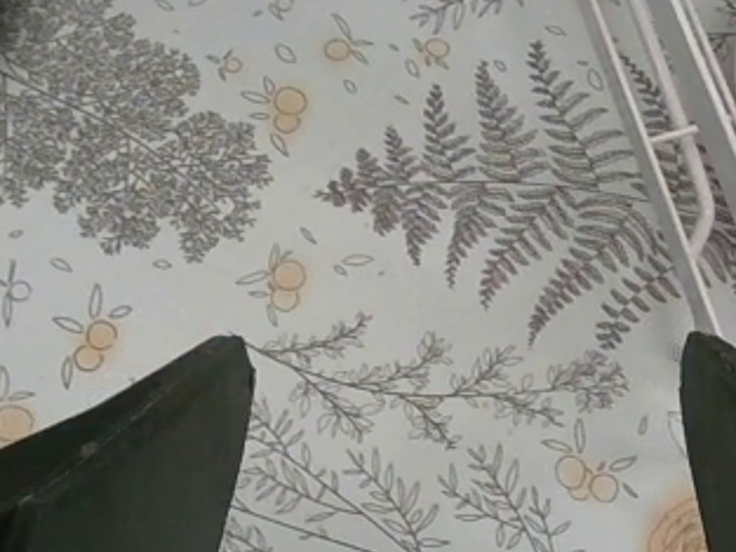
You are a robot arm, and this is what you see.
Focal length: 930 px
How far back from the lens is the point at (459,346)?
28.0 centimeters, roughly.

Depth of the point at (304,19) minus depth of the point at (725,419)?
That's about 19.6 centimeters.

Estimate depth: the point at (212,64).
31.7 centimeters.

